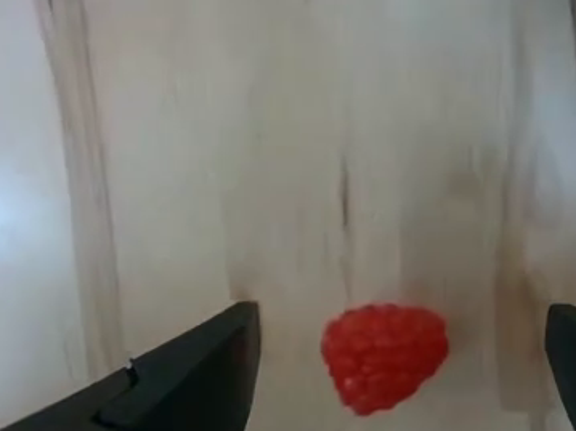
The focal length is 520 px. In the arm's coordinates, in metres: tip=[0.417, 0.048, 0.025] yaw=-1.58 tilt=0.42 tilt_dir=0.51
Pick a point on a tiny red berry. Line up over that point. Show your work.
Tiny red berry: at (385, 359)
Where the gripper would land: (414, 315)
Offset right in the image ≈ -0.006 m
Offset up in the image ≈ -0.010 m
Image right, in the arm's axes = (cos(yaw), sin(yaw)) = (cos(-1.58), sin(-1.58)) = (-0.009, -1.000)
Image up, in the arm's axes = (-sin(yaw), cos(yaw)) = (1.000, -0.009)
Move = offset right · image right + offset up · image up = -0.006 · (-0.009, -1.000) + (-0.010) · (1.000, -0.009) = (-0.010, 0.006) m
New position = tip + move = (0.417, 0.048) + (-0.010, 0.006) = (0.407, 0.054) m
Distance to move = √((-0.010)² + 0.006²) = 0.012 m
Lined up already (within 0.02 m)? 0.012 < 0.02, so yes
